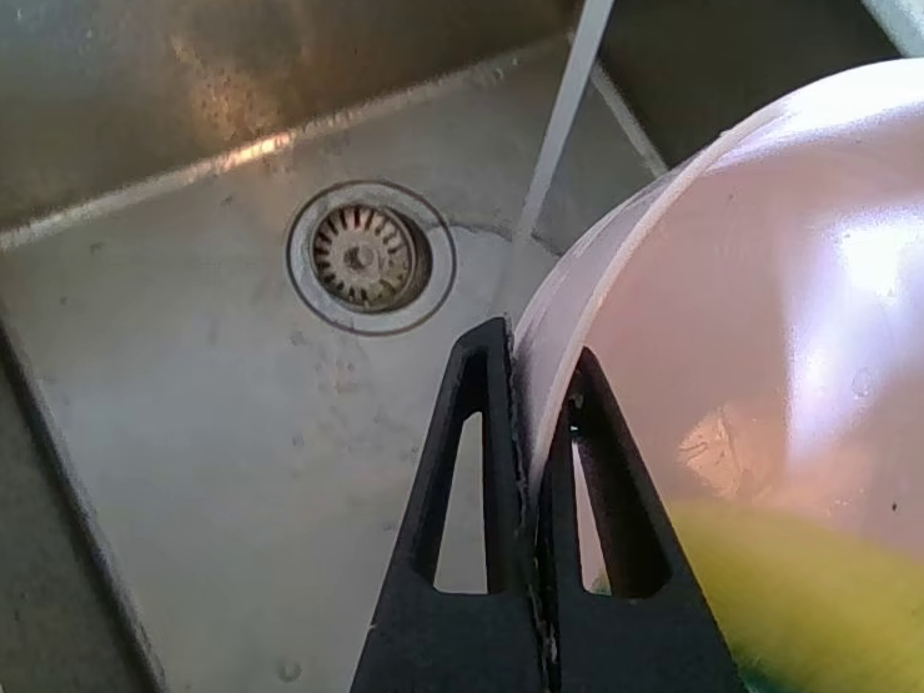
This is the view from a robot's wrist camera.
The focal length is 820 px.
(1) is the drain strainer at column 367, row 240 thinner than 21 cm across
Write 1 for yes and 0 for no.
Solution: 1
